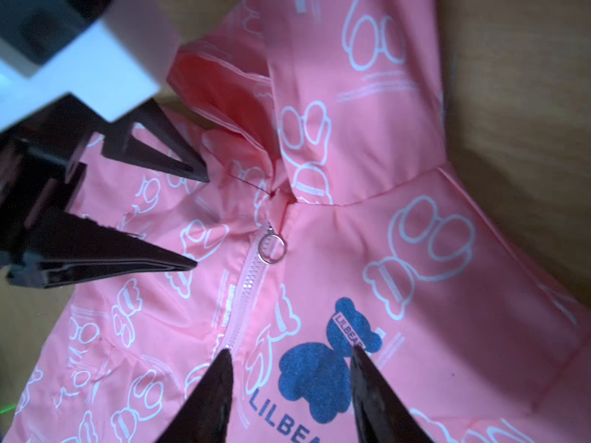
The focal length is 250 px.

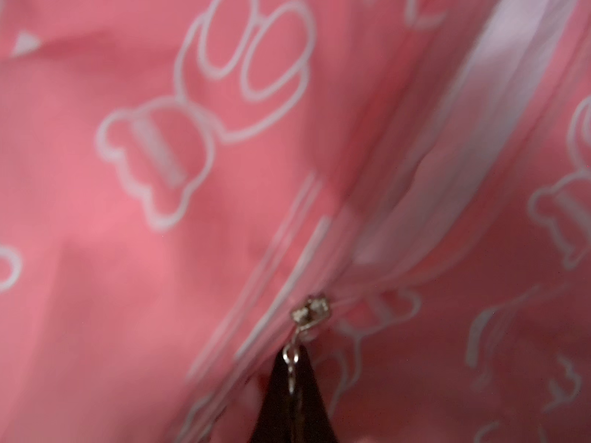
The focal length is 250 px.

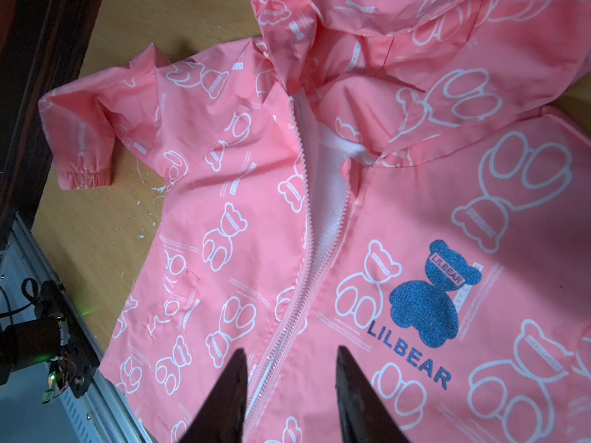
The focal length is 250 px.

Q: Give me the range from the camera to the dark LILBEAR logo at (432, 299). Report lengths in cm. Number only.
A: 18.6
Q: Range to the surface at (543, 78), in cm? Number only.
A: 15.2
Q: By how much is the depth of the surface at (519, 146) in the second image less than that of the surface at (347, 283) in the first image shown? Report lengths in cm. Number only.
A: 5.2
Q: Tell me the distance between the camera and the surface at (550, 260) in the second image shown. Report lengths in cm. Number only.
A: 10.3
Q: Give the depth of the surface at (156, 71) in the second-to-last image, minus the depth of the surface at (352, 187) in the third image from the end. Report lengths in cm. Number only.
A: -9.6
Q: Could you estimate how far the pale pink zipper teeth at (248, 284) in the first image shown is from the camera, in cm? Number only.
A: 18.0
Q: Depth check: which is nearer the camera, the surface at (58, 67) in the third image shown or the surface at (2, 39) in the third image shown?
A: surface at (2, 39) in the third image shown
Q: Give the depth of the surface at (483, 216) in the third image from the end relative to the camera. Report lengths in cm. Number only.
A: 14.9
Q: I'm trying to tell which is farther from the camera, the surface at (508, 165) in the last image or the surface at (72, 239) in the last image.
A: surface at (72, 239) in the last image
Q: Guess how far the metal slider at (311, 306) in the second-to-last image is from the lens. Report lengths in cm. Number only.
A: 8.7
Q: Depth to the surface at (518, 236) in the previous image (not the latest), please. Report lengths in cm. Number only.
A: 10.2
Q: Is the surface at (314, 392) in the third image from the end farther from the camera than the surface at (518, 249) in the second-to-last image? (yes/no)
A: yes
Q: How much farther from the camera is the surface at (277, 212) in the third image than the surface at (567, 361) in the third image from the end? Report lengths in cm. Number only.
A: 11.6
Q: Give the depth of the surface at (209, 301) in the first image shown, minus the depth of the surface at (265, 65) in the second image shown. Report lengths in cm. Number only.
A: 12.6
